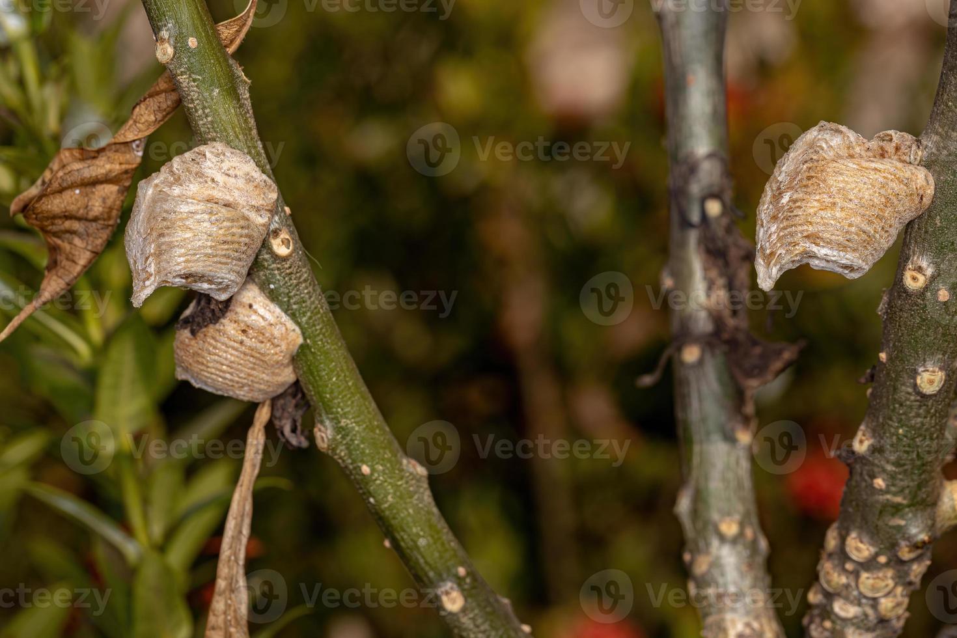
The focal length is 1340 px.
Query: Work out how far the mantis egg case at (x=839, y=202) is from the camera's viewpoint. [inches] Number only.
Result: 6.1
Query: Work out how far the point at (x=935, y=223) is from the camera's viewpoint. [inches] Number only.
Result: 6.3
Query: Work out how far the point at (x=279, y=329) is from the camera's viewpoint. [inches] Number only.
Result: 6.4
Query: Work out how far the point at (x=705, y=262) is from the camera's viewpoint. [inches] Number only.
Result: 7.8
Query: Work out how far the point at (x=184, y=541) is from the camera's viewpoint. [inches] Number only.
Result: 8.3
Query: how far the mantis egg case at (x=839, y=202) from the point at (x=705, y=262)
[inches] Number only.
Result: 1.8
